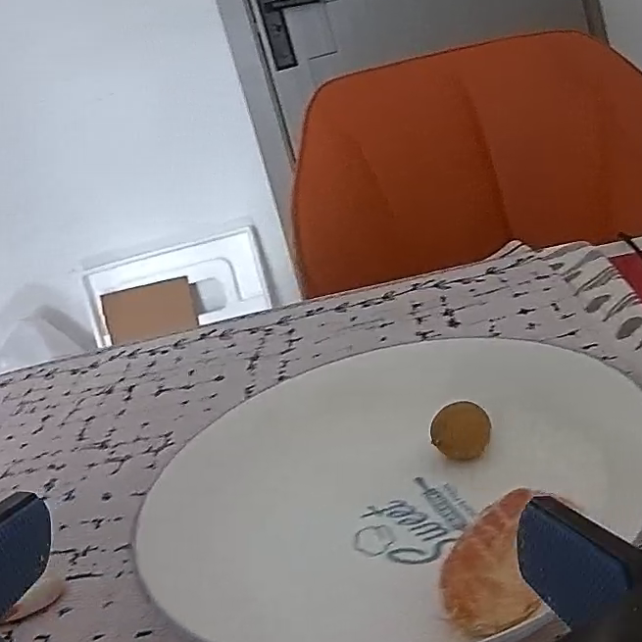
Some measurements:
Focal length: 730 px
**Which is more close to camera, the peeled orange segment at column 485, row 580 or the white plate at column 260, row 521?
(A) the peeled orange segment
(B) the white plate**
(A)

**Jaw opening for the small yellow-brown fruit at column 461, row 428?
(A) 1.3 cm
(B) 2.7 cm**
(B)

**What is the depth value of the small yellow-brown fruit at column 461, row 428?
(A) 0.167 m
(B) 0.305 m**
(B)

